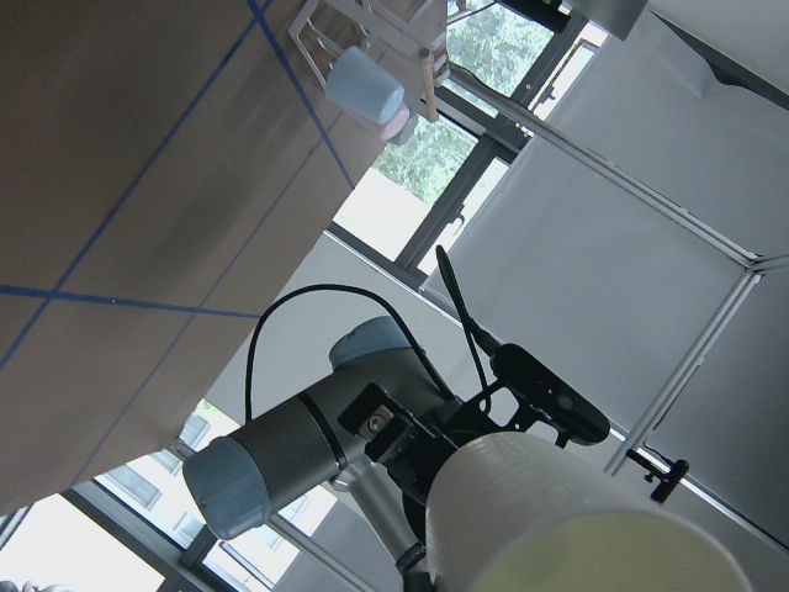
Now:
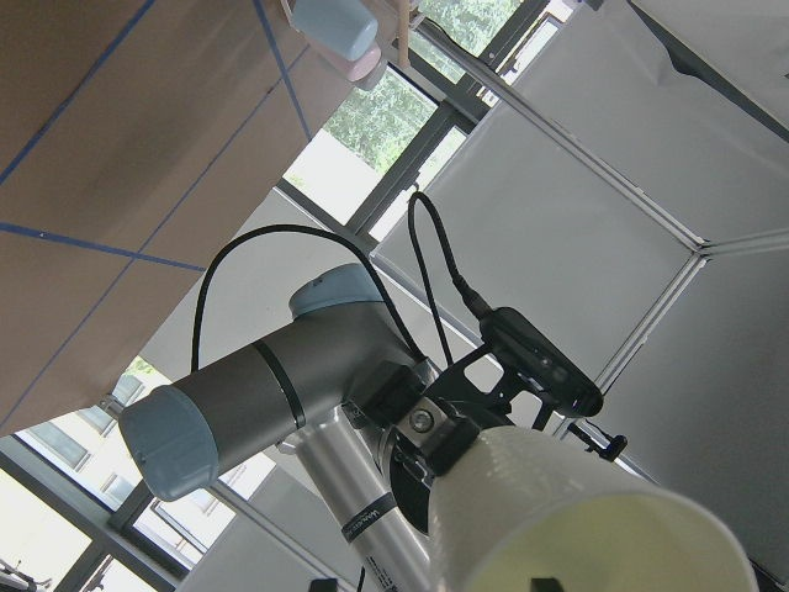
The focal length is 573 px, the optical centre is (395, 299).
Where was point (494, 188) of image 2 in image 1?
[539, 215]
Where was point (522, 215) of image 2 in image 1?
[569, 240]
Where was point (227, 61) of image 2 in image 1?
[271, 130]
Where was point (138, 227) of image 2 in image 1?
[198, 285]
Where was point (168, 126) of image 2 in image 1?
[220, 194]
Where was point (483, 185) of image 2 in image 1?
[528, 213]
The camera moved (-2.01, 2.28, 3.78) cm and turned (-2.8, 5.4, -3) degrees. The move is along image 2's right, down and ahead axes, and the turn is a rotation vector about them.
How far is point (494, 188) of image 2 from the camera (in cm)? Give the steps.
Same point in image 1: (539, 215)
Lens distortion: small
With the camera's turn undone = (539, 215) rotated by (2.8, -5.4, 3) degrees = (489, 194)
Parallax in y = 194 - 188 = 6 px, too small to triangulate
Depth by eye ≈ 257.4 cm
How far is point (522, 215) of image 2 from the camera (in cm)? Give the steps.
Same point in image 1: (569, 240)
Lens distortion: small
With the camera's turn undone = (569, 240) rotated by (2.8, -5.4, 3) degrees = (516, 221)
Parallax in x = 516 - 522 = -6 px, too small to triangulate
Depth by eye ≈ 256.3 cm
